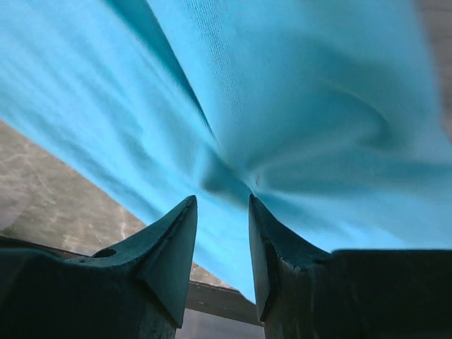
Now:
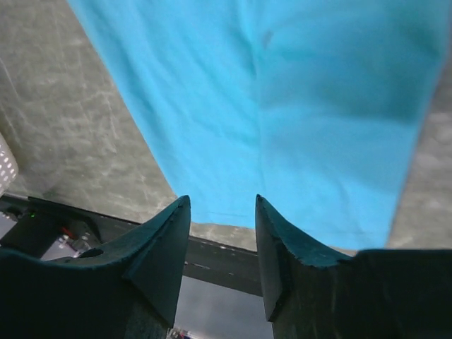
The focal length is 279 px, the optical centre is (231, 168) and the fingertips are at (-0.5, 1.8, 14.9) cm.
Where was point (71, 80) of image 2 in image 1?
out of view
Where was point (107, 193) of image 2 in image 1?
[62, 235]
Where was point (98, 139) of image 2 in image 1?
[33, 192]
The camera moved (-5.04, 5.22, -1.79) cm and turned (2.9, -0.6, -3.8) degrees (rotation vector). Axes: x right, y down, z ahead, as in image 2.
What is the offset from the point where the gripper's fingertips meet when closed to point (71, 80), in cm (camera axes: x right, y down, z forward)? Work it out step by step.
Match in image 1: out of view, so can't triangulate
Depth ~ 22.9 cm
Right of the camera ~ -13.3 cm
Down from the camera ~ -7.3 cm
Offset = (right, down, depth) - fingertips = (-13.3, -7.3, 22.9) - (-0.5, 1.8, 14.9) = (-12.8, -9.1, 8.0) cm
If I closed now, would that point be between the fingertips? no
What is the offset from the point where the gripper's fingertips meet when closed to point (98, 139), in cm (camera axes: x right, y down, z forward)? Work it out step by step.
Match in image 1: (33, 192)
Lens distortion: small
Without the rotation = (33, 192) rotated by (-2.9, 0.6, 3.8) degrees = (35, 193)
Disparity in x = 35 - 98 = -63 px
Pixels from centre = 35 - 231 = -196 px
Depth = (focal length * move right - pixels from centre * move ahead) / disparity = (279 * (-5.04) - (-196) * (-1.79)) / (-63) = (-1406.16 - 350.84) / (-63) = -1757 / (-63) = 27.9 cm
Right of the camera = (x - centre x) * depth / focal length = (98 - 231) * 27.9 / 279 = -13.3 cm
Down from the camera = (y - centre y) * depth / focal length = (139 - 168) * 27.9 / 279 = -2.9 cm
Offset = (right, down, depth) - fingertips = (-13.3, -2.9, 27.9) - (-0.5, 1.8, 14.9) = (-12.8, -4.7, 13.0) cm
If I closed now, would that point be between the fingertips? no
